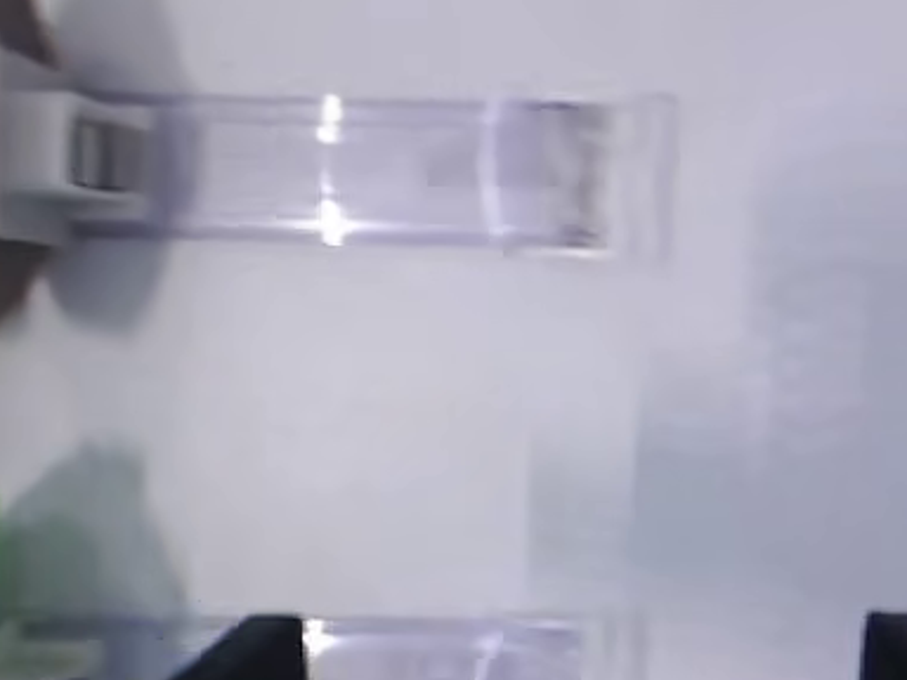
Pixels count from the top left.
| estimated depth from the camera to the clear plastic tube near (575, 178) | 27 cm. |
